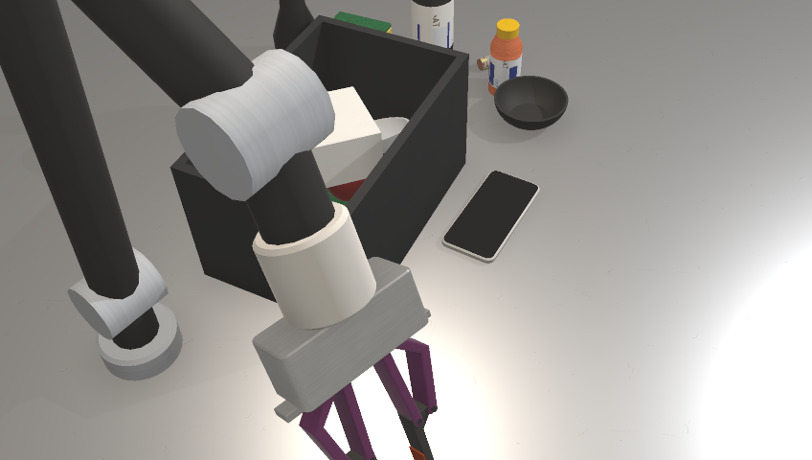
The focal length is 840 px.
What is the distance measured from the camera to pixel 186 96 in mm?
478

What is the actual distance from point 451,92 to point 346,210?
45.1cm

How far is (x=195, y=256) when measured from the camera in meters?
0.994

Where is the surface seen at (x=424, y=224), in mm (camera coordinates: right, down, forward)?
(23, -6, 1013)

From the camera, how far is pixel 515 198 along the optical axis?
1.031 m

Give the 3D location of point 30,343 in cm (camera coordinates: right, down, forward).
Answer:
(-41.0, 12.4, 91.4)

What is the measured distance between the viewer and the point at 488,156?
43.18 inches

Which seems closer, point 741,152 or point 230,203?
point 230,203

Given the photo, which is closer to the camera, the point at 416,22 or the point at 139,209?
the point at 139,209

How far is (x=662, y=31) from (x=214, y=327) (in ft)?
2.656

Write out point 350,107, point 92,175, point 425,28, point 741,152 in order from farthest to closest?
point 425,28, point 741,152, point 350,107, point 92,175

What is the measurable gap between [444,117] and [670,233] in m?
0.304

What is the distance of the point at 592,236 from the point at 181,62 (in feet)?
2.096

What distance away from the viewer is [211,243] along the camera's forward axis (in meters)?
0.919

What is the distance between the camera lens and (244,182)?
47.9cm

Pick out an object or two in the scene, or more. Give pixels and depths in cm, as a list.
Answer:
- bottle [505, 54]: 112.4 cm
- phone [490, 217]: 101.2 cm

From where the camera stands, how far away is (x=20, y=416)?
0.853 meters

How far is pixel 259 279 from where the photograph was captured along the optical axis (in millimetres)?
924
